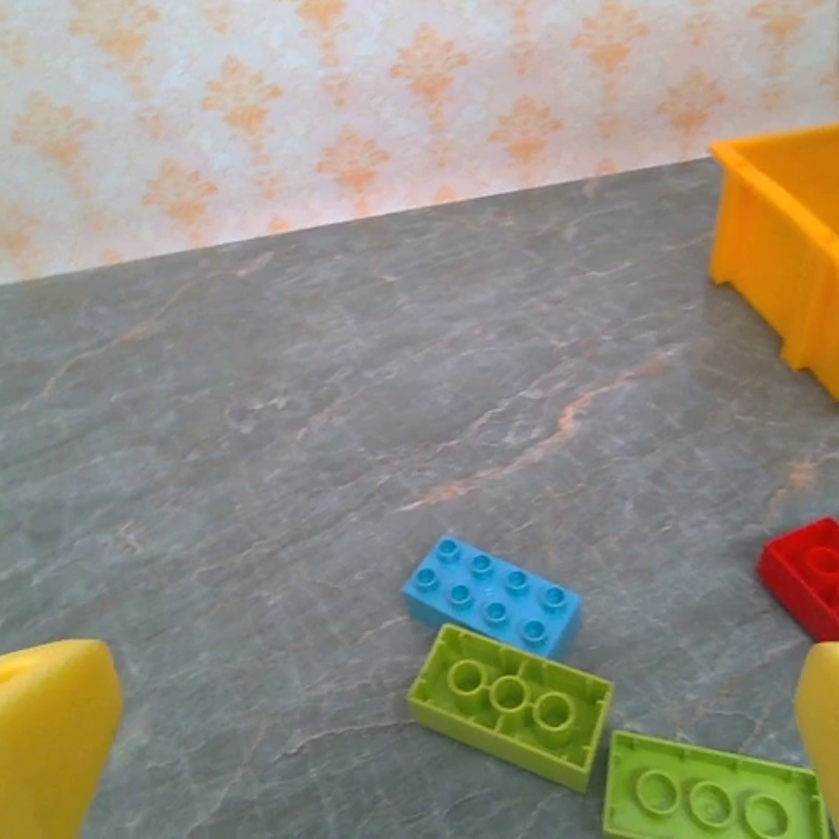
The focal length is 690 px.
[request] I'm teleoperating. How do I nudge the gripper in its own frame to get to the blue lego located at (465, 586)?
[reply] Shift 0.4cm right, 10.1cm down and 14.2cm forward.
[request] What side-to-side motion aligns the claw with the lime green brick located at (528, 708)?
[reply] Close to 2.5cm right.
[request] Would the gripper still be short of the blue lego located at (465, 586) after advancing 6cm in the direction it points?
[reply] yes
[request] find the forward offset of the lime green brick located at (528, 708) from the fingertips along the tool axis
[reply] 9.8cm.
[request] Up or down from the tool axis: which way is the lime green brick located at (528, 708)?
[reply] Move the gripper down.
